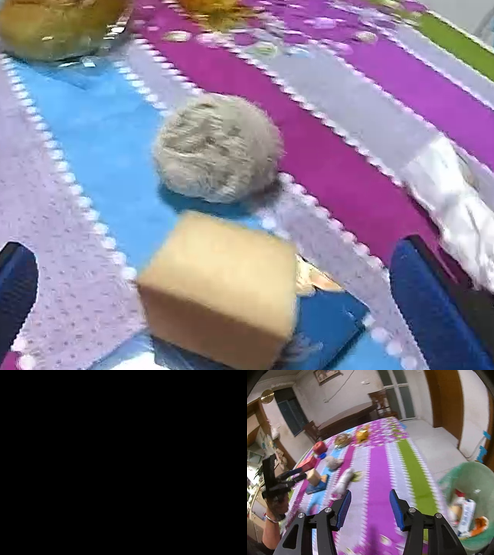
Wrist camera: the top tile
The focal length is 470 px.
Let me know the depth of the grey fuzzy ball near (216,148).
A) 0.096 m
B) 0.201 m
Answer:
B
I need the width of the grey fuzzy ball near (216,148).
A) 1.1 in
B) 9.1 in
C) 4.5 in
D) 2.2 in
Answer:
D
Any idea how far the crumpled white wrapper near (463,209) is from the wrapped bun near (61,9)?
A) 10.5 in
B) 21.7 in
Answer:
A
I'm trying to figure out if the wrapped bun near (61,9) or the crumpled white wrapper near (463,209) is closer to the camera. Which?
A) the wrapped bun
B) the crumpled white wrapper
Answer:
B
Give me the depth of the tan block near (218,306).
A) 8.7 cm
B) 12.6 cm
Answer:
B
